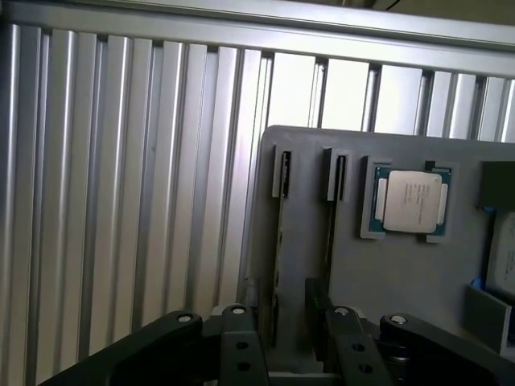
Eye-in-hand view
The span of the silver processor chip near (414, 192) from edge to edge is 4 cm.
The scene depth at the silver processor chip near (414, 192) is 22 cm.
